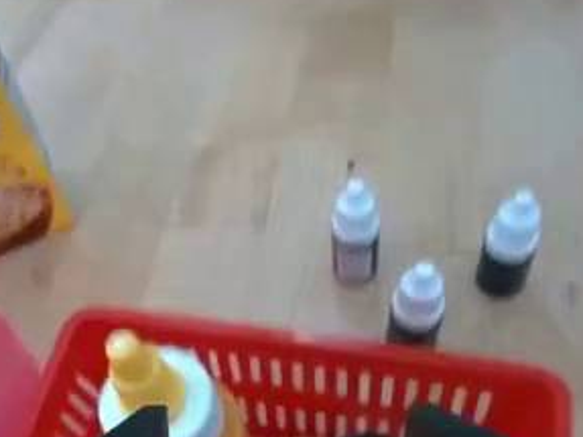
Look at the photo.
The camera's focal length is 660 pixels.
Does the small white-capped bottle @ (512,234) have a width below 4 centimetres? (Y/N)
Y
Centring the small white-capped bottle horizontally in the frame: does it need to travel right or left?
left
